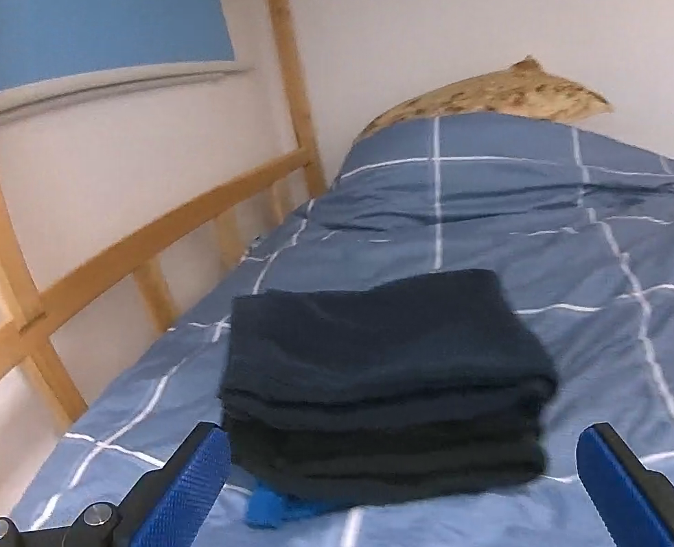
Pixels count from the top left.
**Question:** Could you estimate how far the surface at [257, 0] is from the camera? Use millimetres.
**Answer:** 1219 mm.

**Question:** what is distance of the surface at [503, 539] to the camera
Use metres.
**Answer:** 0.261 m.

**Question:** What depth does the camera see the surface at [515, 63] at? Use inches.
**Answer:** 43.2 in.

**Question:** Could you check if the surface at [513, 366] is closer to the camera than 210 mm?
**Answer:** No.

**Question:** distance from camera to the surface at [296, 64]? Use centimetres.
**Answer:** 131.5 cm.

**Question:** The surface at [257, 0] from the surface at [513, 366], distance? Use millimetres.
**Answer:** 1447 mm.

